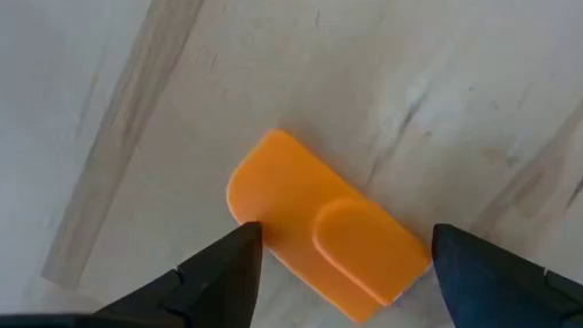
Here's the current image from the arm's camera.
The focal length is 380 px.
The depth of the spot at pixel (36, 194) is 4.5 inches.
The estimated depth of the orange spatula located at (324, 240) from the camera is 4.2 inches.
The spot at pixel (561, 208) is at a depth of 4.2 inches.
The estimated depth of the spot at pixel (124, 113) from the camera is 4.3 inches.
